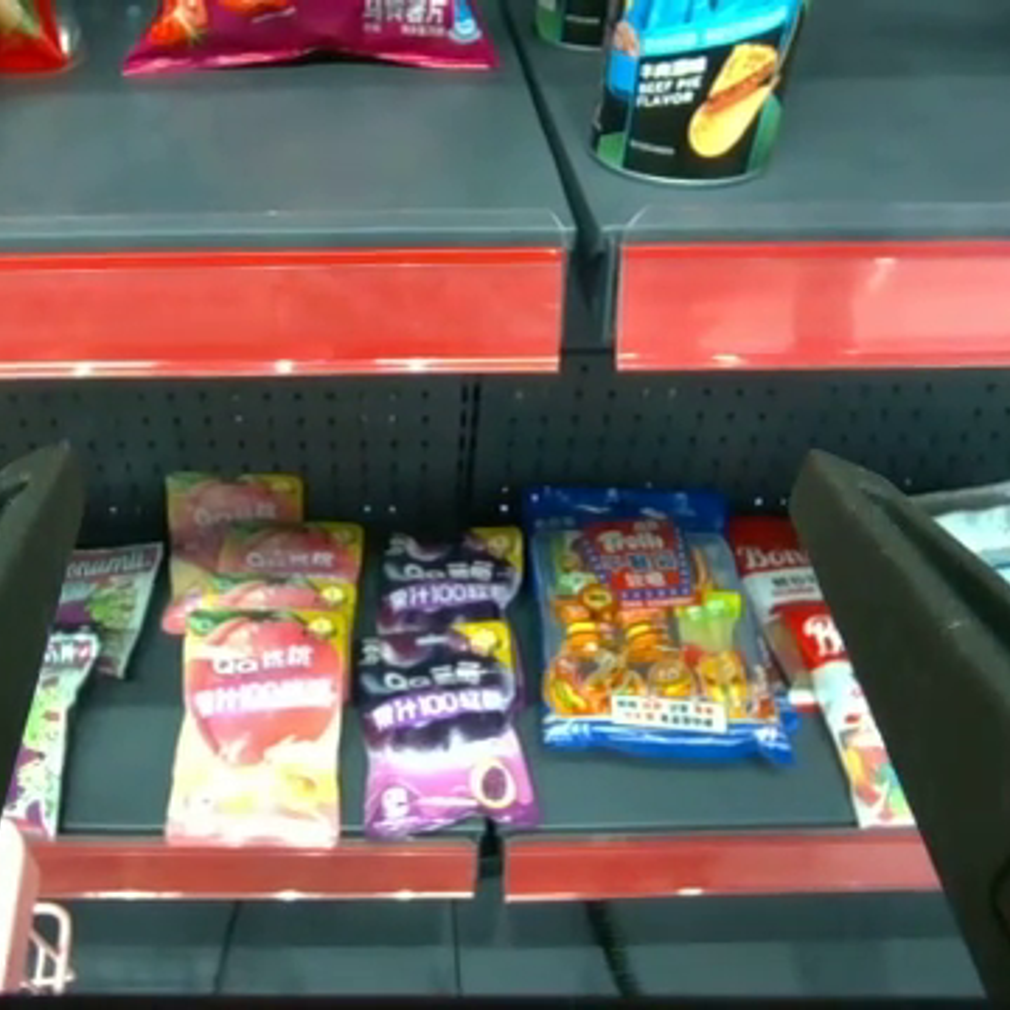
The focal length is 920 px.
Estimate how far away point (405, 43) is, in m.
0.409
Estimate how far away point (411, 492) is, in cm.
77.1
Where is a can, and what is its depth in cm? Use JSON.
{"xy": [697, 51], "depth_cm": 29.4}
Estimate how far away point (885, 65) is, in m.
0.397
